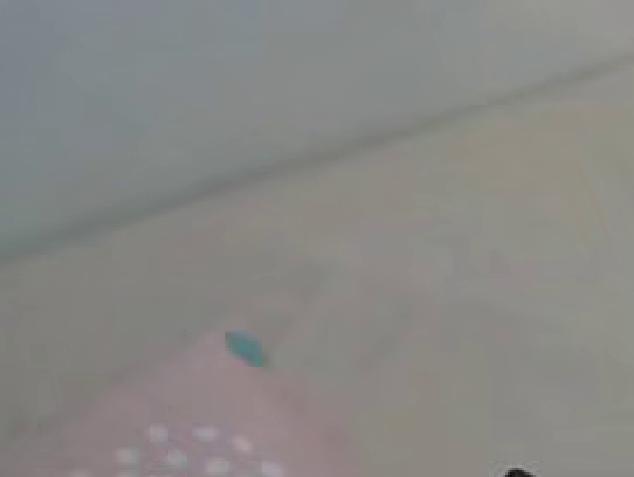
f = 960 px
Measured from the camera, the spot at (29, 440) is 48.5 centimeters away.
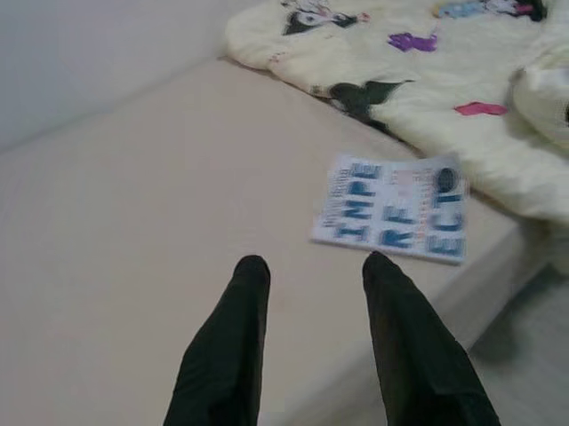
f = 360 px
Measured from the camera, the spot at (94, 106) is 88.7 centimeters away.
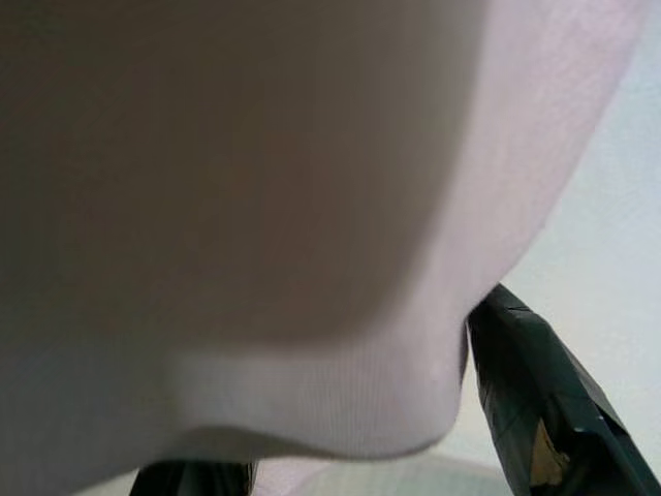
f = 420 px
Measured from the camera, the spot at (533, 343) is 7.0 centimeters away.
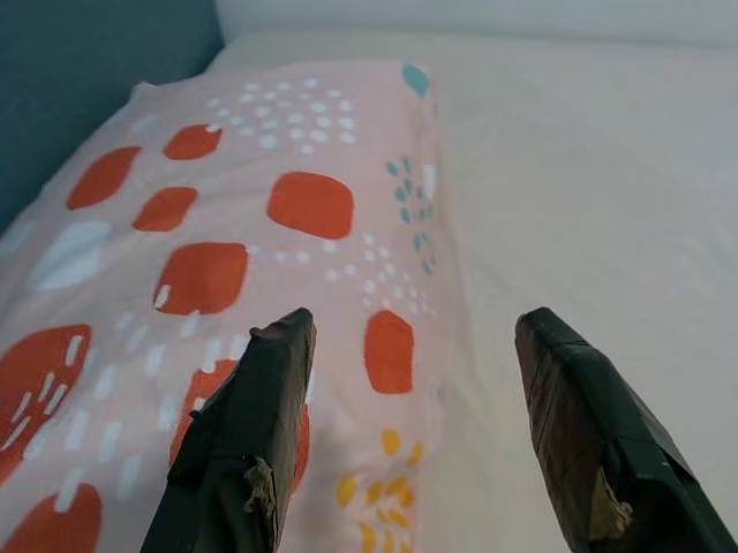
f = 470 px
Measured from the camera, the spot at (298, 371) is 8.9 centimeters away.
